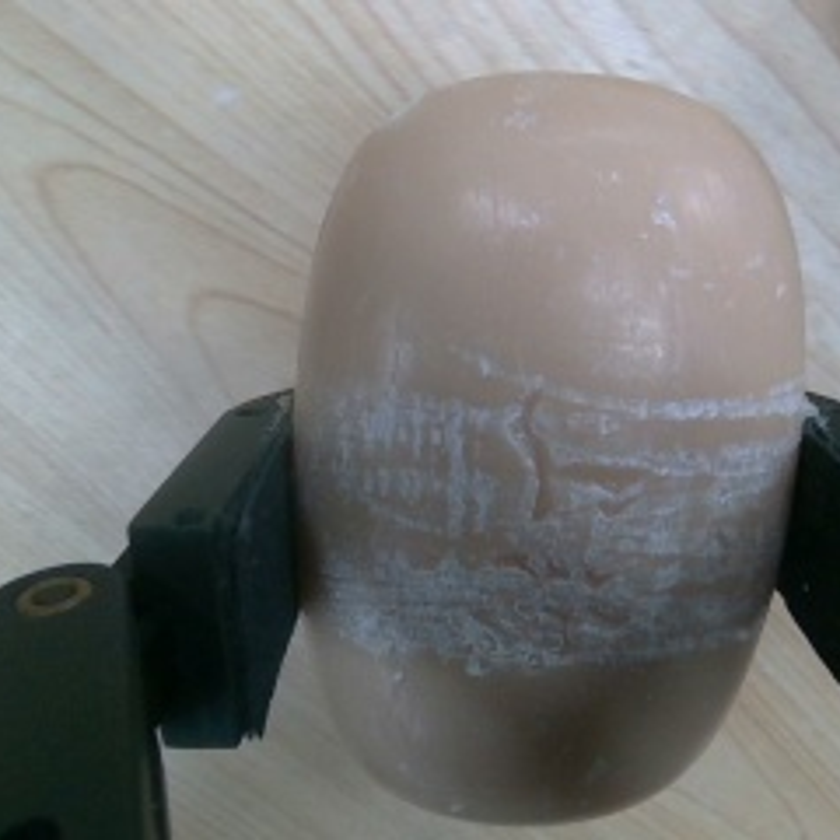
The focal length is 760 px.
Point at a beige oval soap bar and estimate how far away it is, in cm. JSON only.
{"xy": [551, 404], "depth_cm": 7.0}
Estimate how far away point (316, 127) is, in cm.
12.1
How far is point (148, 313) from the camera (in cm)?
12.8
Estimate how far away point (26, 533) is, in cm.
13.8
